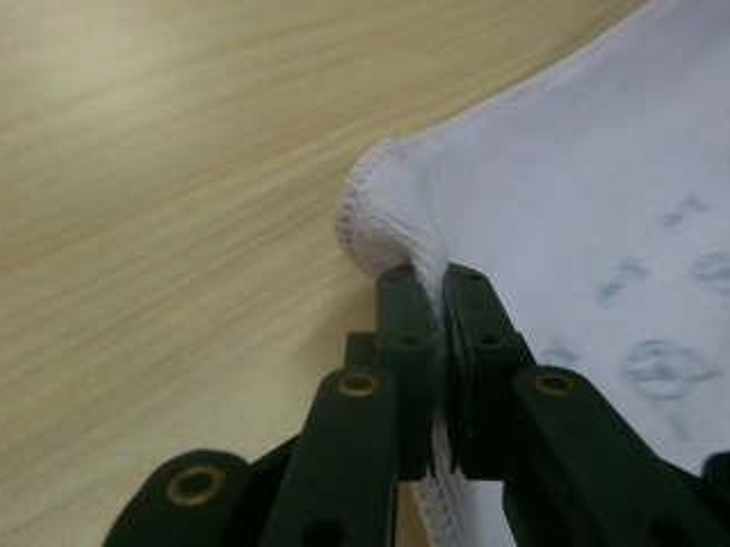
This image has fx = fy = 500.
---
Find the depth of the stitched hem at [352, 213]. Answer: 12.2 cm
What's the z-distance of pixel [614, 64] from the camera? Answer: 22.1 cm
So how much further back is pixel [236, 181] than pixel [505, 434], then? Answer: 8.0 cm
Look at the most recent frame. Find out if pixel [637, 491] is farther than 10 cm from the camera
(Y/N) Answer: N
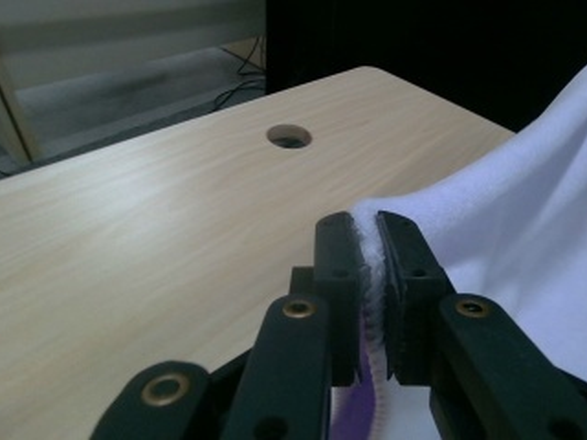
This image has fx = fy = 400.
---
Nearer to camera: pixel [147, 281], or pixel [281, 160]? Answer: Pixel [147, 281]
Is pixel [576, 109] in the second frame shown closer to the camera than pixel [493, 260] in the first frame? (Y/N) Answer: N
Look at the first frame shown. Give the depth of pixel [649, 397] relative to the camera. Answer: 13.2 cm
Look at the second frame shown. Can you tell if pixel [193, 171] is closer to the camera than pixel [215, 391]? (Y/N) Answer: N
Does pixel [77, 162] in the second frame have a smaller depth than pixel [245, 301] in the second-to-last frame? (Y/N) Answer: N
